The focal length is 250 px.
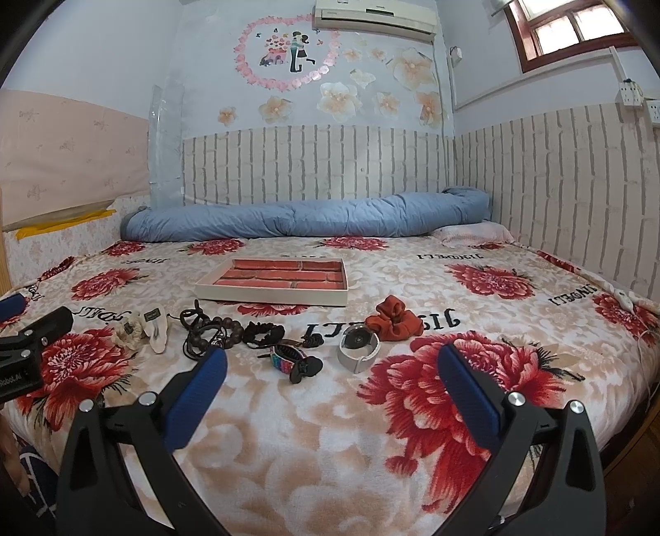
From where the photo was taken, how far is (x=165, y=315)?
376 millimetres

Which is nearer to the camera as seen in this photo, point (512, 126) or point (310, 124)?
point (512, 126)

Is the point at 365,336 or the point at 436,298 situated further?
the point at 436,298

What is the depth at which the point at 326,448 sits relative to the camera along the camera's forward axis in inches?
7.45

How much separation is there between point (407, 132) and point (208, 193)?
4.439 feet

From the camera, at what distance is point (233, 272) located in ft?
2.19

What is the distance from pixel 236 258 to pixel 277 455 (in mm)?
619

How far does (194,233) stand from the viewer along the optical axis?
1.10m

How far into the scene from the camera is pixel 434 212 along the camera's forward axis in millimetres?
1109

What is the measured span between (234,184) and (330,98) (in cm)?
81.9

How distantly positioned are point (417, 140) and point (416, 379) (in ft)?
5.23

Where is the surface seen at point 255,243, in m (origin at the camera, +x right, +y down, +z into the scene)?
(-0.316, -0.114, 1.033)

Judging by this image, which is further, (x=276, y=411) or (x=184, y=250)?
(x=184, y=250)

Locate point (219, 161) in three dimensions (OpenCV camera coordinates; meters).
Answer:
(-0.713, -0.701, 1.408)

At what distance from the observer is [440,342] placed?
1.150 feet

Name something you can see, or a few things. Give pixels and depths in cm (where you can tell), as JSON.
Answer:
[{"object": "rainbow watch band", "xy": [286, 363]}, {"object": "silver-banded watch", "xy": [357, 344], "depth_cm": 36.1}, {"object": "rust scrunchie", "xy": [393, 319], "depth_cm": 40.4}]

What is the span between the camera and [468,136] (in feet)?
4.13

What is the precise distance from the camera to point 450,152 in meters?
1.47
